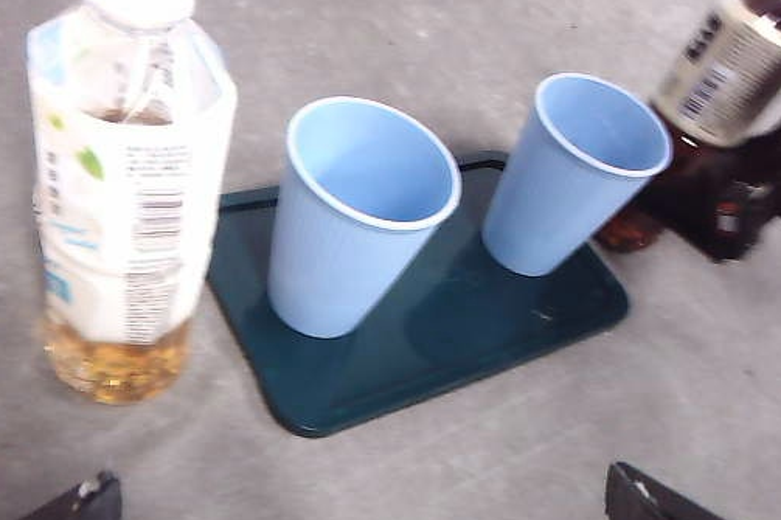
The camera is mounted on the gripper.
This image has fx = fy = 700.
(1) Placing cropped thumbnails of the bottle at (131,86) and the blue cup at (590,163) side by side in their original left-to-right order, which would be at the right end, the blue cup or the bottle at (131,86)?
Solution: The blue cup.
(2) If the blue cup were stacked directly on top of the bottle at (131,86), which way would the blue cup have to shift sideways in the image: right or left?
Solution: Left.
